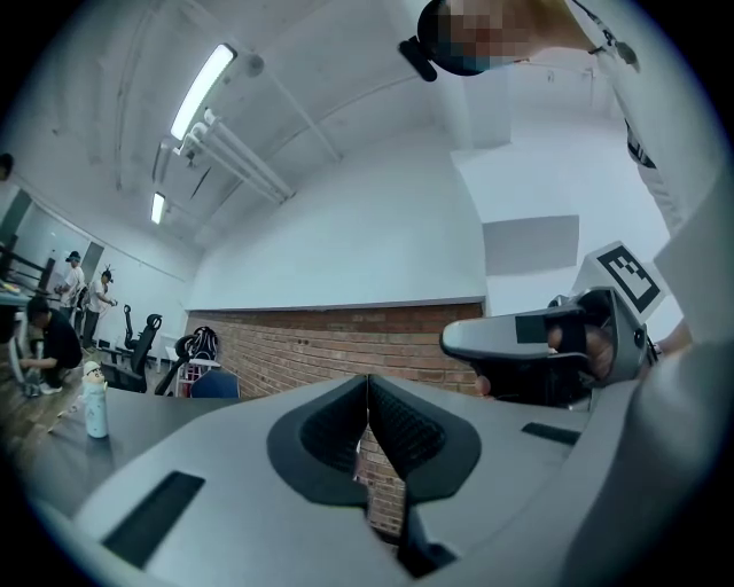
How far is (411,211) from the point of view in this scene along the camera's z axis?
102.4 cm

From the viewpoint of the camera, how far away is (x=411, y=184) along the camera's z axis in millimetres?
1112

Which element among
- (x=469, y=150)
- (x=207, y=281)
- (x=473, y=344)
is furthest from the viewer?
(x=207, y=281)

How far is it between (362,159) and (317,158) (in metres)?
0.673

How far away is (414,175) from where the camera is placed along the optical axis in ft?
3.693

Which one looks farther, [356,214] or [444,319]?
[356,214]

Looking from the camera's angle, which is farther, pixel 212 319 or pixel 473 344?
pixel 212 319

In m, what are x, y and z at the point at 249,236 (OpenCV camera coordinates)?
(-1.615, -0.750, 2.093)

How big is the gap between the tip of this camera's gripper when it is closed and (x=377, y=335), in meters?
0.909

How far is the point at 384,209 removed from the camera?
1126mm

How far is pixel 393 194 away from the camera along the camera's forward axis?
1143 millimetres

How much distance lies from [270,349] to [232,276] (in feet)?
4.164

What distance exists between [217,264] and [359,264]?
294.9 centimetres

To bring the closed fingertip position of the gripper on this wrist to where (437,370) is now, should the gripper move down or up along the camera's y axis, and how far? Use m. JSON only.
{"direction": "down", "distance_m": 0.352}

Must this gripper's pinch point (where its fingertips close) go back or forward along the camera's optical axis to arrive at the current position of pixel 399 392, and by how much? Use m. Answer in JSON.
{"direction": "back", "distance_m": 0.025}

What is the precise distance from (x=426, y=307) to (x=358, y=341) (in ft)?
1.464

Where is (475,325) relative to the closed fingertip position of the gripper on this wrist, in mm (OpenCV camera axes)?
(80, -26, 15)

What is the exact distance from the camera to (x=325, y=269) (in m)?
1.168

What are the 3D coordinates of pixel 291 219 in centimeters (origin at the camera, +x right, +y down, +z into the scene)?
(-77.2, -74.5, 166.1)

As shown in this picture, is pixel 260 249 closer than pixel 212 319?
Yes

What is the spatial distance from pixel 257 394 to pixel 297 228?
157.2 cm

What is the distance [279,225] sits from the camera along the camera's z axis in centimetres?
175.0

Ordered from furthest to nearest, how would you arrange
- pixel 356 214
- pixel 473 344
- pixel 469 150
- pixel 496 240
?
1. pixel 356 214
2. pixel 469 150
3. pixel 496 240
4. pixel 473 344

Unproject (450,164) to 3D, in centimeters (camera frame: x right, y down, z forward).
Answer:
(61.2, -91.9, 102.5)

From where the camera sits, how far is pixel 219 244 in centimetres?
285.2

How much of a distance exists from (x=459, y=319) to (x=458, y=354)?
815 millimetres

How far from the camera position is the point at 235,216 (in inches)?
101.35
